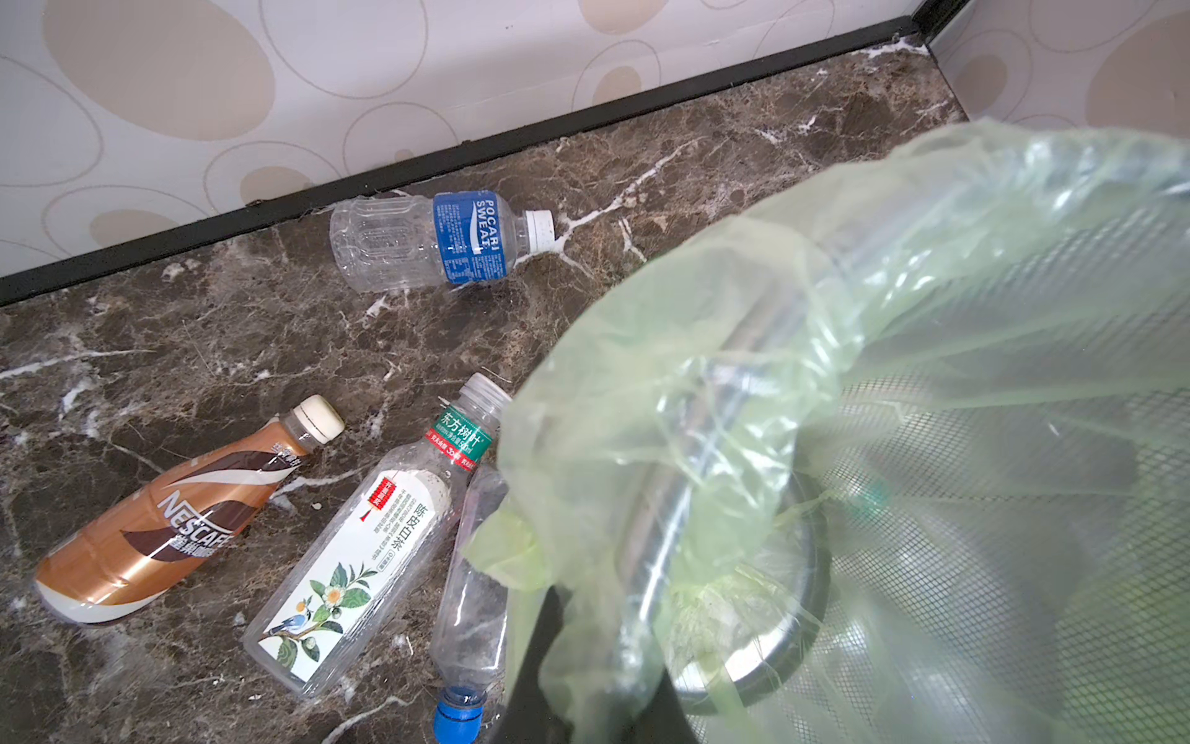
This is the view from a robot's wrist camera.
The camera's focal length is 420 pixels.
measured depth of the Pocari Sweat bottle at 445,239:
30.3 cm
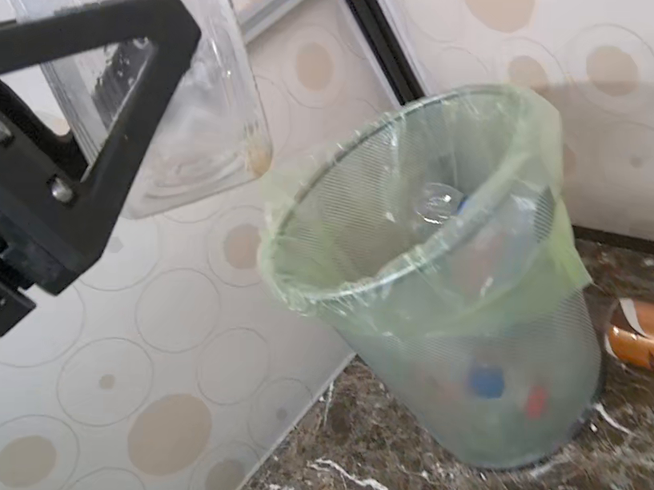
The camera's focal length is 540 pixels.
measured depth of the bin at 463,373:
45.1 cm
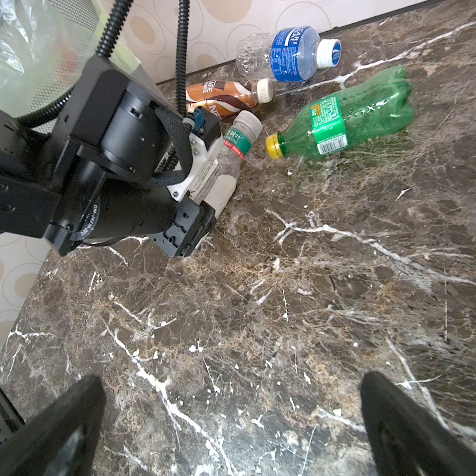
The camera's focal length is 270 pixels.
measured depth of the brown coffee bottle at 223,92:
43.5 cm
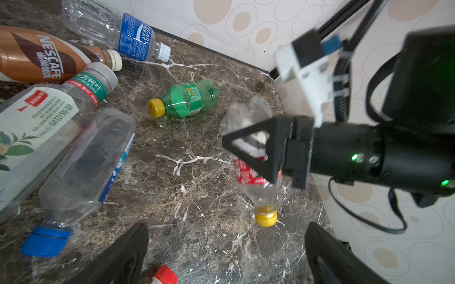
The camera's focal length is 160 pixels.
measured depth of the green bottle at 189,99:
30.4 cm
